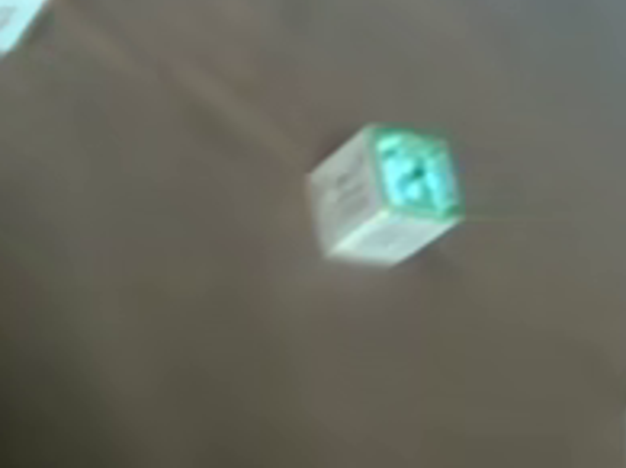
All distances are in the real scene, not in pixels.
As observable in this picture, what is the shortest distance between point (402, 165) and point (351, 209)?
0.02 m

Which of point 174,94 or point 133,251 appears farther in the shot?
point 174,94

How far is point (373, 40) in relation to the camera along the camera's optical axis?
385 mm

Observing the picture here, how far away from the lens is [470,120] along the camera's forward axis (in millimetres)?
399

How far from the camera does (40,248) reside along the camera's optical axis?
0.859ft

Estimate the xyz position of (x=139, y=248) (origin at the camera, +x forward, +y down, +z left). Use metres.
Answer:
(0.279, 0.004, 0.043)

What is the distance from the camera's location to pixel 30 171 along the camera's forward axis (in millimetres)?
270

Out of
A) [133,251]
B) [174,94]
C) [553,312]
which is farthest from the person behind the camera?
[553,312]

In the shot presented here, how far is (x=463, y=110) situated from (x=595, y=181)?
0.08 metres

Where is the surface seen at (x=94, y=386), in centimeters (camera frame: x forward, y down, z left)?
(25.3, 3.6, 5.0)

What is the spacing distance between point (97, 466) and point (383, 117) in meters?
0.17

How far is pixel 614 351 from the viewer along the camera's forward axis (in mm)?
385

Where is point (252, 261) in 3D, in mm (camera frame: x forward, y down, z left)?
(299, 8, 16)

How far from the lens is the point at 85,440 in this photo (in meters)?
0.24

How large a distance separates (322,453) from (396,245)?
70mm

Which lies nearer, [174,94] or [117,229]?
[117,229]

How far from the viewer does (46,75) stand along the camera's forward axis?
28.8 centimetres

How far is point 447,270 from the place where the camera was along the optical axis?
1.146ft

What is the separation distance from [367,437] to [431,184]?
77 millimetres

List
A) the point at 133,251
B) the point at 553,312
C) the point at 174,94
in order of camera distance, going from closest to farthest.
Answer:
the point at 133,251 → the point at 174,94 → the point at 553,312

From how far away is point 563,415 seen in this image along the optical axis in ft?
1.15

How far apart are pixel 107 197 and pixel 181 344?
0.04 metres
